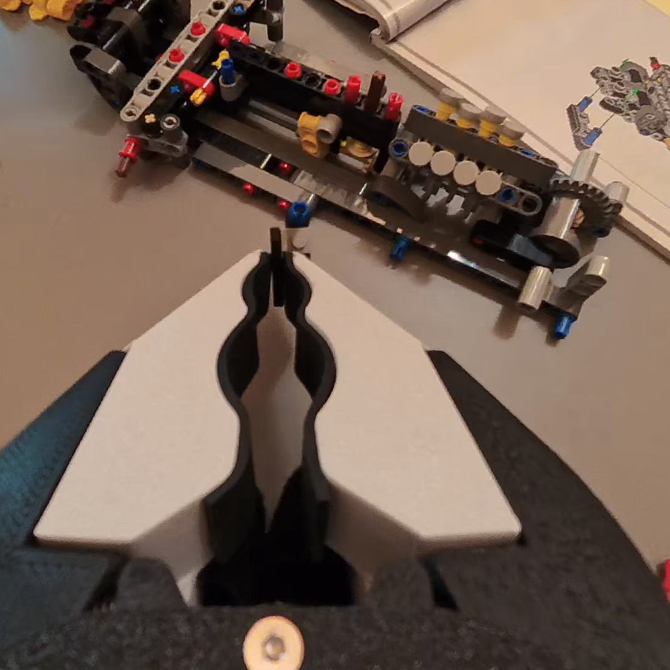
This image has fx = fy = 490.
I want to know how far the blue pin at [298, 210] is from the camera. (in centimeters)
18.9 centimeters.
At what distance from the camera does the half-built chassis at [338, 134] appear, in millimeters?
193 millimeters.
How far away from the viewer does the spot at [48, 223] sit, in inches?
7.1 inches.
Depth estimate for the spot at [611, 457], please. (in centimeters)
17.9 centimeters.
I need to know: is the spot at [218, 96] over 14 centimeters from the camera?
Yep.
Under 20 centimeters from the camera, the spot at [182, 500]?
Yep.
